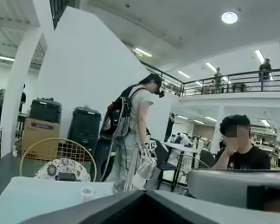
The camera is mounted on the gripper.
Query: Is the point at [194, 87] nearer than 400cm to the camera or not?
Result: Nope.
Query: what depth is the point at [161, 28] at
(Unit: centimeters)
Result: About 514.0cm from the camera.
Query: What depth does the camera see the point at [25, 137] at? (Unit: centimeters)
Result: The depth is 171.6cm.
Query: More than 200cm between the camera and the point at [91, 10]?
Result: Yep.
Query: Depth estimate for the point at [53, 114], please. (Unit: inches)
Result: The camera is 82.8in from the point at [53, 114].
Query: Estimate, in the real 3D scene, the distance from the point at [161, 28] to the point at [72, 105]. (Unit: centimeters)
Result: roughly 483.0cm
